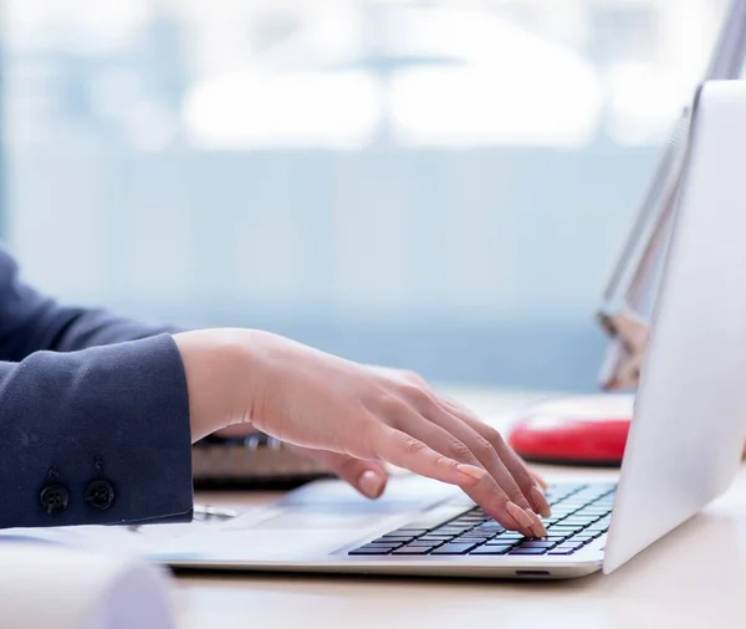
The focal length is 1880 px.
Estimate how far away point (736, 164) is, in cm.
87.5
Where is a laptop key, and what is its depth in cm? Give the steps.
Position in the image: (454, 548)
Edge pixels: (433, 551), (475, 546)
Span in the image = √((475 − 433)² + (551 − 546)²) = 42 px
Real span ≈ 2.0 cm
Distance from the camera = focal length × real span ÷ span in the image = 1880 × 2.0 ÷ 42 = 89.5 cm
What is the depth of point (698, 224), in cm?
85.4
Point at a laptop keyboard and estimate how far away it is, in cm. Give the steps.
Position in the image: (492, 538)
Edge pixels: (348, 553), (609, 514)
Span in the image = √((609 − 348)² + (553 − 514)²) = 264 px
Real span ≈ 13.3 cm
Distance from the camera = focal length × real span ÷ span in the image = 1880 × 13.3 ÷ 264 = 94.7 cm
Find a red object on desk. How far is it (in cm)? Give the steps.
Position in the image: (575, 430)
Edge pixels: (507, 439), (629, 423)
Span in the image = √((629 − 507)² + (439 − 423)²) = 123 px
Real span ≈ 8.5 cm
Distance from the camera = focal length × real span ÷ span in the image = 1880 × 8.5 ÷ 123 = 129.9 cm
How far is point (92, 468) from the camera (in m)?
0.922
